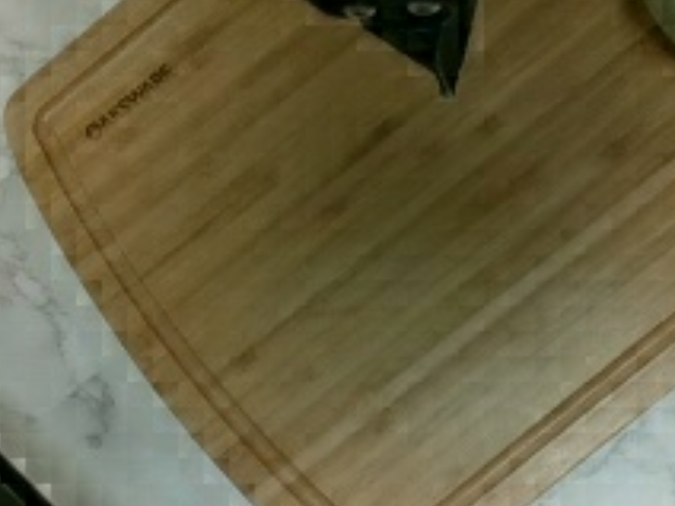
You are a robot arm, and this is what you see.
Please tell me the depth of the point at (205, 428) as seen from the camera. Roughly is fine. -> 44 centimetres
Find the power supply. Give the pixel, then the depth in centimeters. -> not visible
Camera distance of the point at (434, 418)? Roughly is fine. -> 42 centimetres
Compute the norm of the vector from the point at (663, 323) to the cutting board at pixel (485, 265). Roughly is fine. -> 8 centimetres
